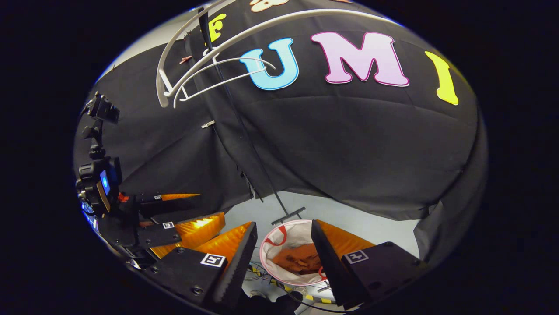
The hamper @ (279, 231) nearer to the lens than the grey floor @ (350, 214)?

yes

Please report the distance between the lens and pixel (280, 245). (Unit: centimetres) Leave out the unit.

54.5

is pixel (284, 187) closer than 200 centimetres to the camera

yes

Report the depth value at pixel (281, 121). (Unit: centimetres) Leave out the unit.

73.6

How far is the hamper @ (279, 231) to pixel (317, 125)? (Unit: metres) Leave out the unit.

0.590

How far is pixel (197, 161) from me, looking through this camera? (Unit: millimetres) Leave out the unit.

955

